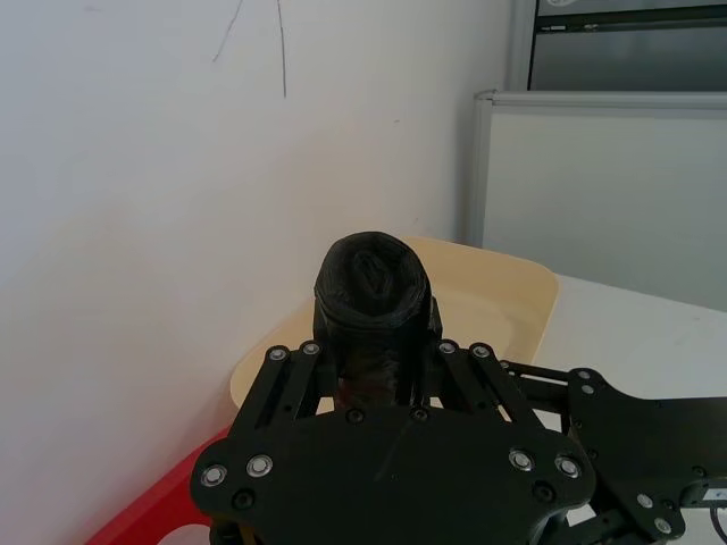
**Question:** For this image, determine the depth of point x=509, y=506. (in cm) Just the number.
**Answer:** 8.8

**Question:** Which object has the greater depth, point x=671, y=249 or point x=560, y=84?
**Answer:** point x=560, y=84

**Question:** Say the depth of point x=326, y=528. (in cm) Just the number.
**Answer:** 8.5

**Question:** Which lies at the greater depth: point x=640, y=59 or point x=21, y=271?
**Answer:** point x=640, y=59

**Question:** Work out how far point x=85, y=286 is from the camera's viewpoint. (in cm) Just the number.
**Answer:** 29.5

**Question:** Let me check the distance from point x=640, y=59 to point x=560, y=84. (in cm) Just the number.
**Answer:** 14.9

